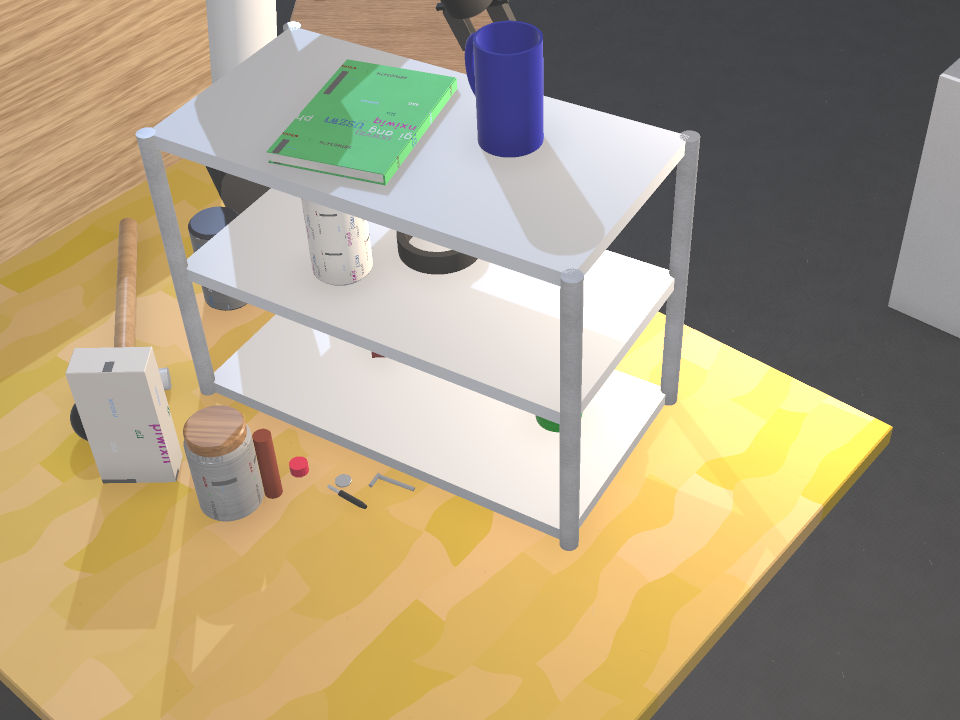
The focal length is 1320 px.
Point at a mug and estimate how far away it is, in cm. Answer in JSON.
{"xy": [507, 87], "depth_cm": 122.9}
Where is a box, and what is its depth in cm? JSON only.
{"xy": [125, 414], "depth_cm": 140.3}
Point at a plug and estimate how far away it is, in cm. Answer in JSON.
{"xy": [348, 497], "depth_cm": 144.0}
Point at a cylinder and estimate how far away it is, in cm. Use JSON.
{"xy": [267, 463], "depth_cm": 141.4}
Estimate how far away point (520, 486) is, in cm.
142.9
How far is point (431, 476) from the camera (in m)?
1.448
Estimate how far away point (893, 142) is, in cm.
307.3
